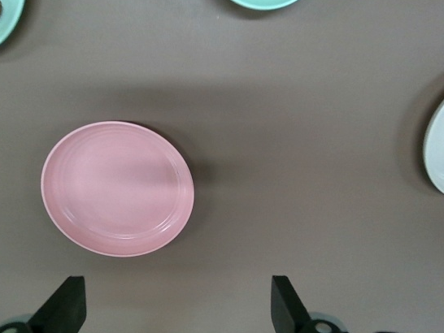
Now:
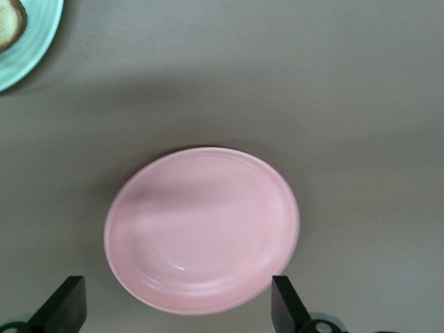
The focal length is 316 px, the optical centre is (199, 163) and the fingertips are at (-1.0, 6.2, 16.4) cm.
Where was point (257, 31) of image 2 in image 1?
[174, 41]
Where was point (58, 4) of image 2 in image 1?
[21, 2]
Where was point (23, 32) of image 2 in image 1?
out of view
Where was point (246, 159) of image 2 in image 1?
[158, 139]
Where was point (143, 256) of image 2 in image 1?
[73, 205]
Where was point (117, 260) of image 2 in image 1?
[50, 203]
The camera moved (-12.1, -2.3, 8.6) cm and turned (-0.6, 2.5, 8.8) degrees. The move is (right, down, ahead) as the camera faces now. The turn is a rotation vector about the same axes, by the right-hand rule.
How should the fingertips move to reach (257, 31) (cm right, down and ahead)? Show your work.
Match in image 1: (174, 41)
Lens distortion: small
With the camera's turn undone = (174, 41) rotated by (0.6, -2.5, -8.8) degrees = (141, 43)
Shift in x = 141 - 257 = -116 px
Pixels from centre = 141 - 199 = -58 px
Depth = (focal length * move right - pixels from centre * move ahead) / shift = (316 * (-12.1) - (-58) * 8.6) / (-116) = (-3823.6 - (-498.8)) / (-116) = -3324.8 / (-116) = 28.7 cm
Right of the camera ≈ 5.3 cm
Down from the camera ≈ -12.1 cm
Offset = (right, down, depth) - fingertips = (5.3, -12.1, 28.7) - (-1.0, 6.2, 16.4) = (6.3, -18.3, 12.3) cm
Between the fingers? no
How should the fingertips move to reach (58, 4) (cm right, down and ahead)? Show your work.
Match in image 1: (21, 2)
Lens distortion: small
With the camera's turn undone = (21, 2) rotated by (0.6, -2.5, -8.8) degrees = (-22, 24)
Shift in x = -22 - 58 = -80 px
Pixels from centre = -22 - 199 = -221 px
Depth = (focal length * move right - pixels from centre * move ahead) / shift = (316 * (-12.1) - (-221) * 8.6) / (-80) = (-3823.6 - (-1900.6)) / (-80) = -1923 / (-80) = 24.0 cm
Right of the camera ≈ -10.8 cm
Down from the camera ≈ -12.2 cm
Offset = (right, down, depth) - fingertips = (-10.8, -12.2, 24.0) - (-1.0, 6.2, 16.4) = (-9.8, -18.4, 7.6) cm
Between the fingers? no
